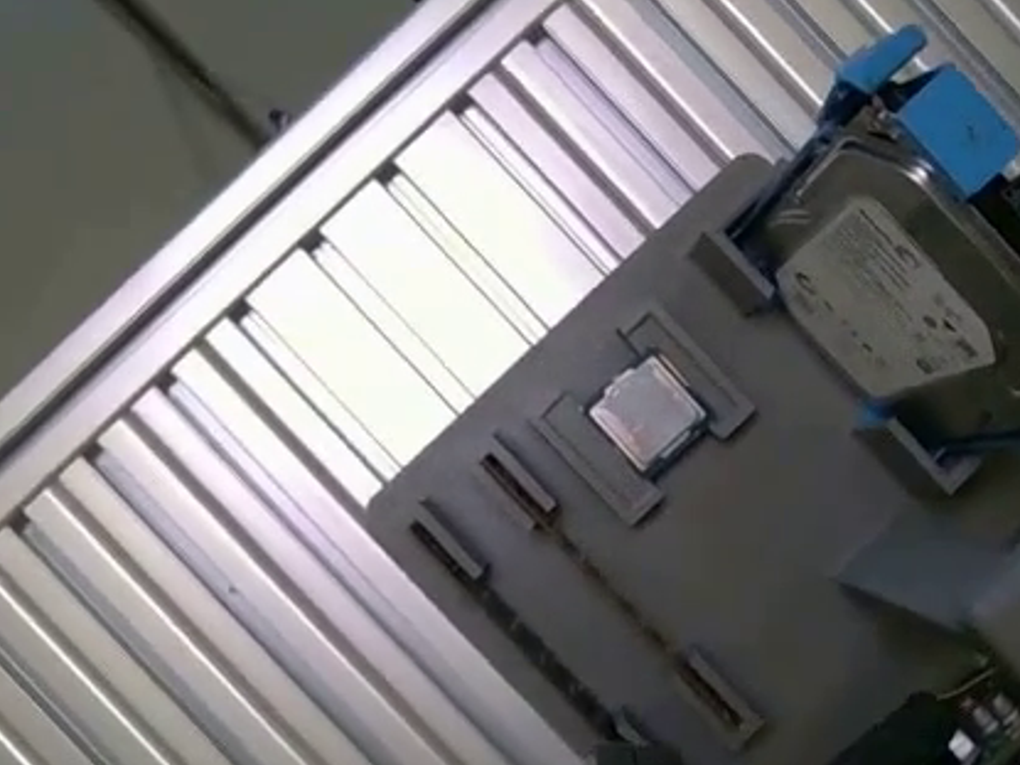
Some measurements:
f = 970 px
Prompt: Confirm or deny: the silver chip is wider than 2 inches. Write 1 for yes and 0 for no.
Response: 0

